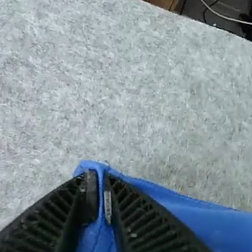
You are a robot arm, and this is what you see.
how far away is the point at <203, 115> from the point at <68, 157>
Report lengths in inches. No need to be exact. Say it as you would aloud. four inches
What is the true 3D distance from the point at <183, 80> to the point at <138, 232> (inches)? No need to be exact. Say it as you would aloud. eight inches
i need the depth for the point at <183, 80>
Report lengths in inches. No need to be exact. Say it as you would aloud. eleven inches
